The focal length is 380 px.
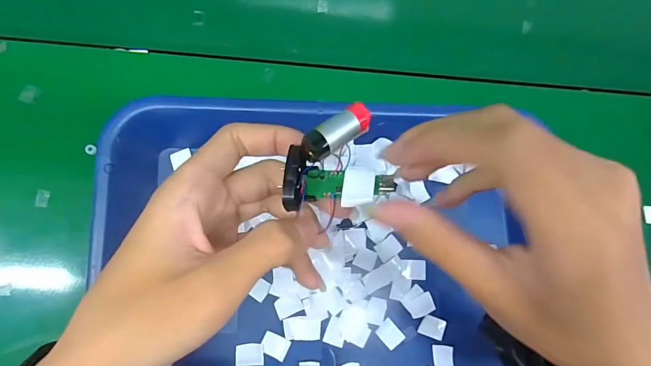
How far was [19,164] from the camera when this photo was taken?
0.480 meters

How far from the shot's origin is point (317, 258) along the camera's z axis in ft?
0.936

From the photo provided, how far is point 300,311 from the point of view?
0.917 feet

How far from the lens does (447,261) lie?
153 millimetres

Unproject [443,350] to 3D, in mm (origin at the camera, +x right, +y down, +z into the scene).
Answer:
(90, 128, 288)

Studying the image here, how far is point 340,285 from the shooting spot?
0.286 metres

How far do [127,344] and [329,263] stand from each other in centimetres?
16.5

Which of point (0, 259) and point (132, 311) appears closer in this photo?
point (132, 311)

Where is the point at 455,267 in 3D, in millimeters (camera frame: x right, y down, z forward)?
(53, 34, 153)

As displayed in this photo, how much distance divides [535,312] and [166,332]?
14.1 centimetres

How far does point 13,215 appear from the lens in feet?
1.551

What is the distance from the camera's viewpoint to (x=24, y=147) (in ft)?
1.598

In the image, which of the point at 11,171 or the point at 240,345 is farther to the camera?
the point at 11,171

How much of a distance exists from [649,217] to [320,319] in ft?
1.032

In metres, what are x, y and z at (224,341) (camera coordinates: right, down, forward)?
(-0.072, 0.114, 0.270)

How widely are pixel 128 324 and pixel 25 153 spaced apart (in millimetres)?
479

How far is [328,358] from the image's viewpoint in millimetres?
276

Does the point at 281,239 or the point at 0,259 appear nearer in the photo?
the point at 281,239

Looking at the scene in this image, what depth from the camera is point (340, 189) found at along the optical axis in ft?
0.606

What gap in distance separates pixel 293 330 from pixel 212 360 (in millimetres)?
61

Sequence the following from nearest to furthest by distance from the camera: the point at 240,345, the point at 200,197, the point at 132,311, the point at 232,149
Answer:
the point at 132,311 < the point at 200,197 < the point at 232,149 < the point at 240,345

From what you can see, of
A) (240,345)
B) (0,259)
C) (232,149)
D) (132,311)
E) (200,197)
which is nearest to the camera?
(132,311)

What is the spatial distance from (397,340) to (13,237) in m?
0.484
